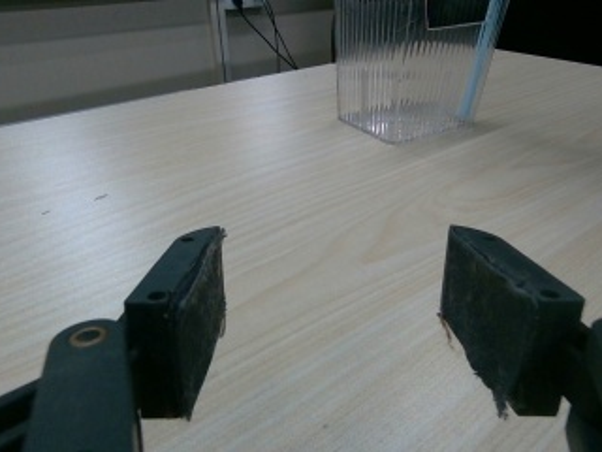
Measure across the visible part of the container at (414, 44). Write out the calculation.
Physical size ≈ 12.0 cm
Edge pixels: (337, 71), (486, 71)
Size in pixels = 486 − 337 = 149 px
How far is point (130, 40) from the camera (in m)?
1.341
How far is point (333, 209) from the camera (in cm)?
24.5
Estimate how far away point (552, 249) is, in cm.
21.1
